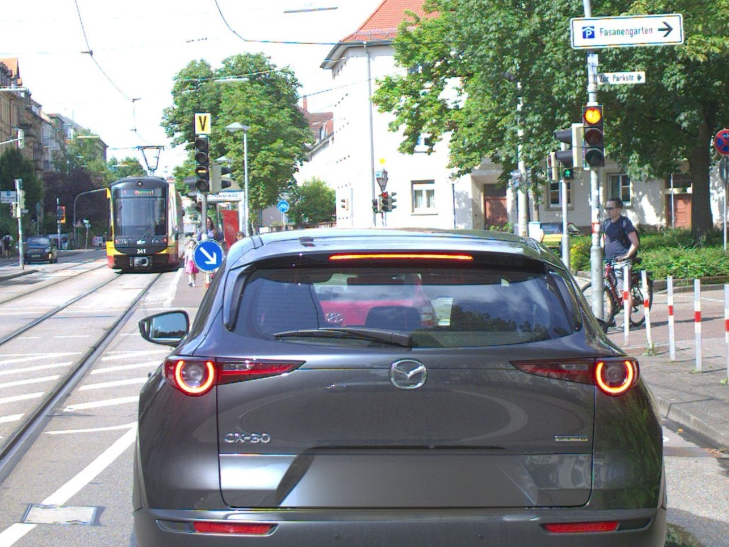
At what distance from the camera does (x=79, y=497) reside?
1118 cm

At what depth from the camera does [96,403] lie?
1686cm

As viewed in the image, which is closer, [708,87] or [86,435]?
[86,435]

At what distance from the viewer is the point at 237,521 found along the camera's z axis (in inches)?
237

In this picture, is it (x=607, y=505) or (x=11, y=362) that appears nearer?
(x=607, y=505)

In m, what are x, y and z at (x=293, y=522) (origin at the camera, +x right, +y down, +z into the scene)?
(-0.22, 0.77, 6.03)

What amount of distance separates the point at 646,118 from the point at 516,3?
13.7 feet

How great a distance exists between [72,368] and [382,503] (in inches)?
608

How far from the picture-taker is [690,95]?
4942 centimetres

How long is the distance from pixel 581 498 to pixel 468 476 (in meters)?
0.38

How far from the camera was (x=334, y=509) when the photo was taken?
19.3 ft

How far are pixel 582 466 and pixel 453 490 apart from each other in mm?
409

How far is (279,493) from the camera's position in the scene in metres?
6.04

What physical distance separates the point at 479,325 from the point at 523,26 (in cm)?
3916

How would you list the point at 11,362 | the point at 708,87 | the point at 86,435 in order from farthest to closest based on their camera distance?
1. the point at 708,87
2. the point at 11,362
3. the point at 86,435

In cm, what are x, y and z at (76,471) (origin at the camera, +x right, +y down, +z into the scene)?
(-181, 124, 1226)

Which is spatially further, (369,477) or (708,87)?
(708,87)

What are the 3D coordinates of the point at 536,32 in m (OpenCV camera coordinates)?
(3.97, -5.52, 44.81)

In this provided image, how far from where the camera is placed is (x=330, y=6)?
60.5m

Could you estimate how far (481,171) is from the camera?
246ft

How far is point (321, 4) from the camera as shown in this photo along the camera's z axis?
2380 inches

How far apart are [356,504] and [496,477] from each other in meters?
0.47

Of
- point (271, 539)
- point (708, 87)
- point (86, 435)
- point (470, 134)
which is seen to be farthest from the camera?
point (470, 134)
